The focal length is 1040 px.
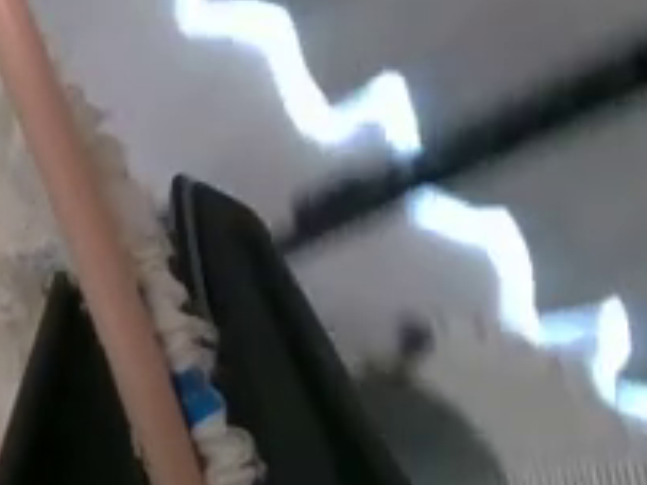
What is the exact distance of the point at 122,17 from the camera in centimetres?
131.1

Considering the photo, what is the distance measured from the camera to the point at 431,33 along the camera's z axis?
1.305m

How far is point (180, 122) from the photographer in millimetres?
1322

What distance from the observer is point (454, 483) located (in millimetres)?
1046

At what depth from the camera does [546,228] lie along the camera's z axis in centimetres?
144.9

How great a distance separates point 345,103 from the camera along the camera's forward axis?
4.735ft
